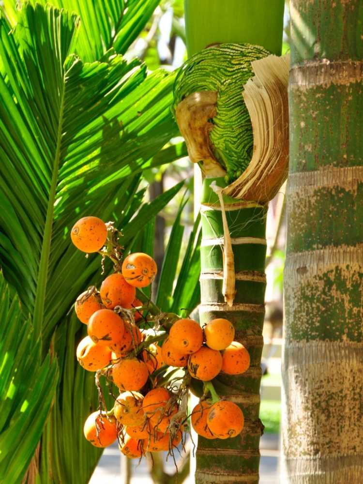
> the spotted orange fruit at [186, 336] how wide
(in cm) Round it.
Approx. 4 cm
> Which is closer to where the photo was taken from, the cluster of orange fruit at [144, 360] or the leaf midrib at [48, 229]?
The cluster of orange fruit
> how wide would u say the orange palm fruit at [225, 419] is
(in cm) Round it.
Approx. 4 cm
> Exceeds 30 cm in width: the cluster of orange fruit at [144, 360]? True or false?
False
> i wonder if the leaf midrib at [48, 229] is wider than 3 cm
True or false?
False
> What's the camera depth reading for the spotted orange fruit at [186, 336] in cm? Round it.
Approx. 128 cm
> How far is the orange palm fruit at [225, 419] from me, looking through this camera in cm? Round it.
Approx. 126 cm
